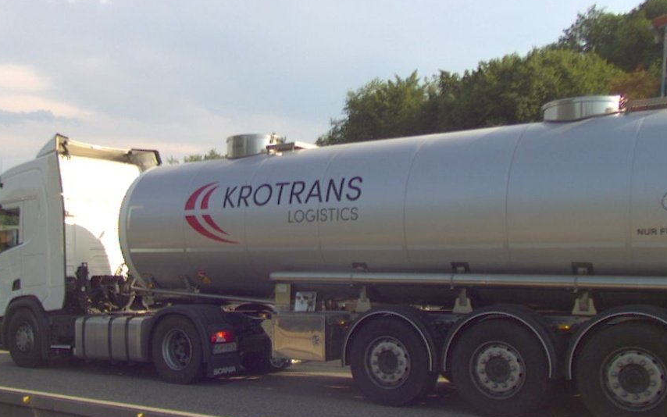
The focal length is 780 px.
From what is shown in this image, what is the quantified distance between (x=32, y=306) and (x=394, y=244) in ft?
22.7

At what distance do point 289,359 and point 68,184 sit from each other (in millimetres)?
4865

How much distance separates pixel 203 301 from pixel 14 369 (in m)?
4.01

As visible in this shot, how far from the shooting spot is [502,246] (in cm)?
866

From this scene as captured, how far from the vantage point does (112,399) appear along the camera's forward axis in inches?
372

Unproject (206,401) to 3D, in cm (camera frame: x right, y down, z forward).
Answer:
(-156, 230, 933)

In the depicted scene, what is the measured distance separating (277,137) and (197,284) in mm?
2430

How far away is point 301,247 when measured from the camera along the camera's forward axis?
10044mm

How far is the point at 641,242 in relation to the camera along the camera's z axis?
7977 mm

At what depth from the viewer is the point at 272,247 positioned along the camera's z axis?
10.3 meters

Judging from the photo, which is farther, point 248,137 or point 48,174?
point 48,174

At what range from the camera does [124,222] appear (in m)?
11.9

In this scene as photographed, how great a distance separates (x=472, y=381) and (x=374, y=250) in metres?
2.55

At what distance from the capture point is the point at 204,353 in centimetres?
1053

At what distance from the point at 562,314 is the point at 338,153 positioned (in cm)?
334

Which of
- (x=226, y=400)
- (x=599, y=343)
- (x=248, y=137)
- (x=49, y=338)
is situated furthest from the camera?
(x=49, y=338)

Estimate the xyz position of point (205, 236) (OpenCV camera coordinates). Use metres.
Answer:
(-1.82, 0.37, 10.91)

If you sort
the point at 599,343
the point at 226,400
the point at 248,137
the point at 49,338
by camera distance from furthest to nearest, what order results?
the point at 49,338 → the point at 248,137 → the point at 226,400 → the point at 599,343

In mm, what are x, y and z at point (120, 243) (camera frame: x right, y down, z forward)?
(-3326, 503, 11858)

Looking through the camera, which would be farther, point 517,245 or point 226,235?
point 226,235

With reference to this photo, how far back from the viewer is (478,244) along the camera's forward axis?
28.9 ft

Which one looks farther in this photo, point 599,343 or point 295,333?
point 295,333

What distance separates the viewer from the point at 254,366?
12.3 metres
